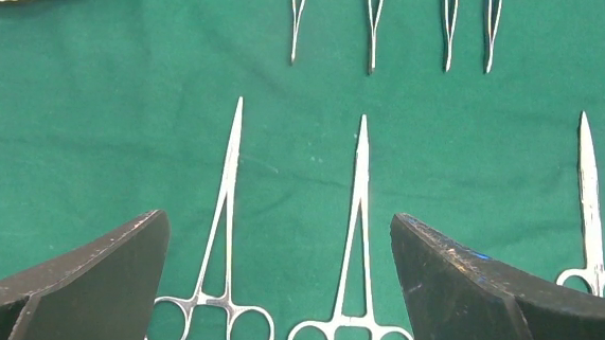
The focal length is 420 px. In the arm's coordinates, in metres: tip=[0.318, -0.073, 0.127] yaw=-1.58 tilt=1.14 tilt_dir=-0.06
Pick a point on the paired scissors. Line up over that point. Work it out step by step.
Paired scissors: pixel (199, 297)
Going straight down, the gripper lands at: (261, 247)
Offset right in the picture ~ -0.036 m
Offset up in the picture ~ -0.029 m
Picture right, in the arm's axes = (cos(yaw), sin(yaw)) = (cos(-1.58), sin(-1.58)) = (-0.009, -1.000)
Picture up, in the arm's axes = (-sin(yaw), cos(yaw)) = (1.000, -0.009)
Move = offset right * picture right + offset up * picture up = -0.036 * (-0.009, -1.000) + (-0.029) * (1.000, -0.009) = (-0.029, 0.036) m
New position = tip + move = (0.318, -0.073) + (-0.029, 0.036) = (0.289, -0.037) m
Length of the move = sqrt((-0.029)**2 + 0.036**2) = 0.046 m
Lined up before moving (within 0.02 m)? 0.046 >= 0.02, so no
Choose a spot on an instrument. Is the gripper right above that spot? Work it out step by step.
Instrument: pixel (594, 275)
Going straight down, the gripper lands at: (261, 247)
Offset right in the picture ~ 0.211 m
Offset up in the picture ~ -0.016 m
Picture right, in the arm's axes = (cos(yaw), sin(yaw)) = (cos(-1.58), sin(-1.58)) = (-0.009, -1.000)
Picture up, in the arm's axes = (-sin(yaw), cos(yaw)) = (1.000, -0.009)
Move = offset right * picture right + offset up * picture up = 0.211 * (-0.009, -1.000) + (-0.016) * (1.000, -0.009) = (-0.018, -0.211) m
New position = tip + move = (0.318, -0.073) + (-0.018, -0.211) = (0.300, -0.284) m
Length of the move = sqrt((-0.018)**2 + (-0.211)**2) = 0.212 m
Lined up (within 0.02 m)? 0.212 >= 0.02, so no
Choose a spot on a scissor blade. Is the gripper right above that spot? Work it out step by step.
Scissor blade: pixel (588, 161)
Going straight down, the gripper lands at: (261, 247)
Offset right in the picture ~ 0.218 m
Offset up in the picture ~ 0.059 m
Picture right, in the arm's axes = (cos(yaw), sin(yaw)) = (cos(-1.58), sin(-1.58)) = (-0.009, -1.000)
Picture up, in the arm's axes = (-sin(yaw), cos(yaw)) = (1.000, -0.009)
Move = offset right * picture right + offset up * picture up = 0.218 * (-0.009, -1.000) + 0.059 * (1.000, -0.009) = (0.057, -0.219) m
New position = tip + move = (0.318, -0.073) + (0.057, -0.219) = (0.375, -0.292) m
Length of the move = sqrt(0.057**2 + (-0.219)**2) = 0.226 m
Lined up (within 0.02 m)? 0.226 >= 0.02, so no
